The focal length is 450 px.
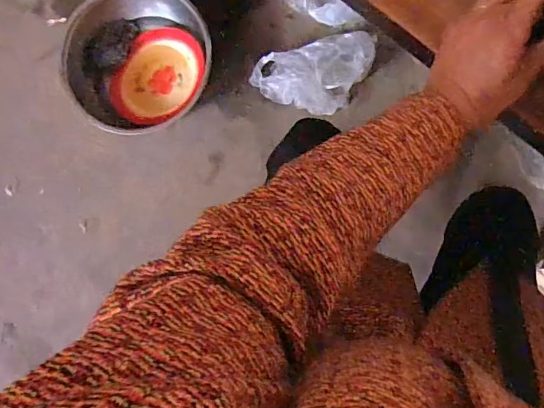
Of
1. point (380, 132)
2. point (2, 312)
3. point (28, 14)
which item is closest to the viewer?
point (380, 132)

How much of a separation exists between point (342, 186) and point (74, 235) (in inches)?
35.24

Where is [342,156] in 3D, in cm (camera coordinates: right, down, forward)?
(5.2, -3.5, 33.1)

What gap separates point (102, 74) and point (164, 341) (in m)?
1.002

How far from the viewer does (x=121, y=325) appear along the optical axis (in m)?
0.215

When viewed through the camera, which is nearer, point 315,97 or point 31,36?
point 315,97

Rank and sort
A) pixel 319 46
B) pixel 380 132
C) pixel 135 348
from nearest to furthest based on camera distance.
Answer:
pixel 135 348 → pixel 380 132 → pixel 319 46

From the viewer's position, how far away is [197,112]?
3.461 feet

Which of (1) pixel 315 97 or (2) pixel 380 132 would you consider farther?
(1) pixel 315 97

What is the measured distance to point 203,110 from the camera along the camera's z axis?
1.057 meters

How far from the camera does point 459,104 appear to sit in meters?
0.344

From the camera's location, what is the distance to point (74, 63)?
3.473 feet

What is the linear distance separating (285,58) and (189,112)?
0.247m

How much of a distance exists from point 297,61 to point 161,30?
1.047 ft

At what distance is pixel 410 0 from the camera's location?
1.307ft

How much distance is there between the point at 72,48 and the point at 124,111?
0.554ft

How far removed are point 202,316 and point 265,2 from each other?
3.101 feet

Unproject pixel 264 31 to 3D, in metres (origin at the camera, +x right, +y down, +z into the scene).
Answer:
(-0.014, -0.392, 1.052)

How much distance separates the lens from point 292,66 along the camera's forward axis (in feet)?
3.201

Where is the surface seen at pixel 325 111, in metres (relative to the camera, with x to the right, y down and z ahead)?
(0.122, -0.207, 1.021)

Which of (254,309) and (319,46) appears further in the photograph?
(319,46)

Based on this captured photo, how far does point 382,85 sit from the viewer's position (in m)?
1.001

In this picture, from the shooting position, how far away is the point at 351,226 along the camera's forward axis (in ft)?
1.034
